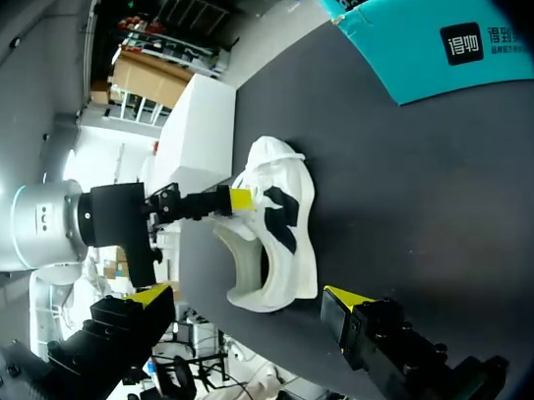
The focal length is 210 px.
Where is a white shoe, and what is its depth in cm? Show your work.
Pixel: (277, 178)
Edge pixels: (215, 226), (307, 223)
Size in the image = √((307 − 215)² + (226 − 223)²) = 92 px
Real size ≈ 13.3 cm
Depth = focal length × real size ÷ size in the image = 210 × 13.3 ÷ 92 = 30.4 cm
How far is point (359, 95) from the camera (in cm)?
24.5
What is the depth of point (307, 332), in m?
0.28
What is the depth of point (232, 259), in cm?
47.8
